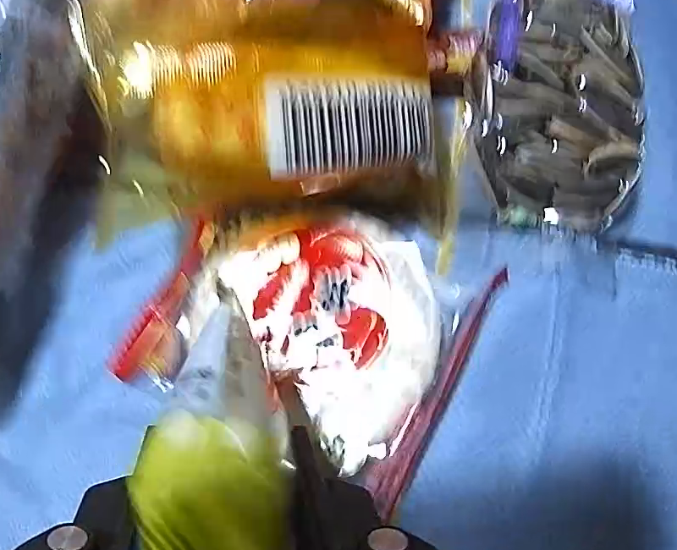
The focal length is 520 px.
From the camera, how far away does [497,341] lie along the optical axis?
0.15 m

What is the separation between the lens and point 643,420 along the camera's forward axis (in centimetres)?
14.0

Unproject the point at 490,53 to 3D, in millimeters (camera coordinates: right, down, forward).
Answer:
(51, -69, 150)

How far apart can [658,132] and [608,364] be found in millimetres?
99

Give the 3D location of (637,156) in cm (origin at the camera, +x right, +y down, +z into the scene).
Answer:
(10.1, -3.9, 14.9)

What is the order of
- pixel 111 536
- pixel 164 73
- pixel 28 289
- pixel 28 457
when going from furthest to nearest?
pixel 28 289, pixel 28 457, pixel 164 73, pixel 111 536

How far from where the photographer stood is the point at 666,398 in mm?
142

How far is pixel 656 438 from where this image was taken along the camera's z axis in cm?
13.8

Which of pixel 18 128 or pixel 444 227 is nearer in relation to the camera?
pixel 18 128

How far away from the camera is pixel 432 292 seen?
0.466ft

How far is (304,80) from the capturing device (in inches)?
4.75

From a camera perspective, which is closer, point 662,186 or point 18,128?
point 18,128

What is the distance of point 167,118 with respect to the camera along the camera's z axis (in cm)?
11.9

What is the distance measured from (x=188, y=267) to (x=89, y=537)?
100mm

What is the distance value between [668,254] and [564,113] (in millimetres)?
62

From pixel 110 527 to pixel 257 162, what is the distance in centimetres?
8.7

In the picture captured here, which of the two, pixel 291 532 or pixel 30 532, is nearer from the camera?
pixel 291 532

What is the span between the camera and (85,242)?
0.558 ft

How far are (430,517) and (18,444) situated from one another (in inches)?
5.33

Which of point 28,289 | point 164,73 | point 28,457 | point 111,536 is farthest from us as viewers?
point 28,289

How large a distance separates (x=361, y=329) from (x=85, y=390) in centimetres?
9.2

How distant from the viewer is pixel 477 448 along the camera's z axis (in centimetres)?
14.1

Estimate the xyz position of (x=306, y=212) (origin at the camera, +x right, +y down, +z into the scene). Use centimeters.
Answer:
(-0.8, -1.7, 14.0)
